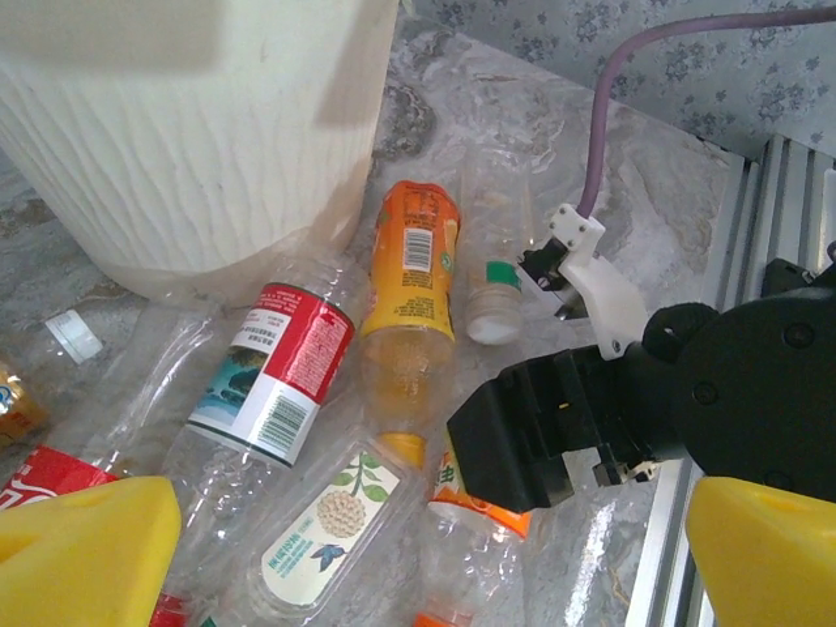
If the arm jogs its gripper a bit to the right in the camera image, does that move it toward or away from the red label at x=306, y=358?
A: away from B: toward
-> A
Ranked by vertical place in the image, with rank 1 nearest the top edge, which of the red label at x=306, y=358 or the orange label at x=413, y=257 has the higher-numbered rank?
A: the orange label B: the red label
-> B
